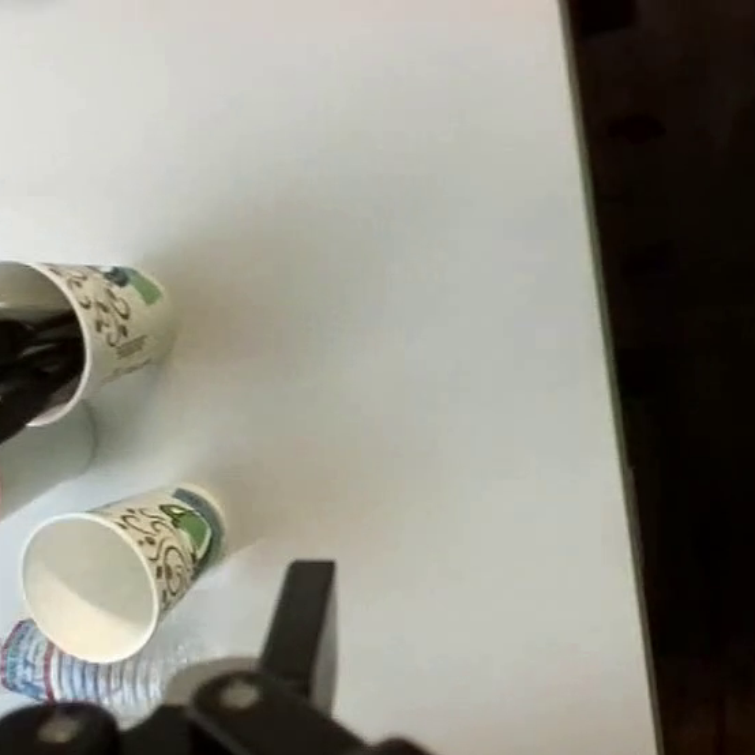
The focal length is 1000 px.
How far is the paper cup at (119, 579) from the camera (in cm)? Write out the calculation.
True size ≈ 11.2 cm
Endpoints: (26, 604), (218, 553)
Size in the image = √((218 − 26)² + (604 − 553)²) = 199 px
Distance = focal length × true size ÷ size in the image = 1000 × 11.2 ÷ 199 = 56.3 cm
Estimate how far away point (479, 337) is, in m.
0.563
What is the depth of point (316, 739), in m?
0.106
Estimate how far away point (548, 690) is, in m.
0.610
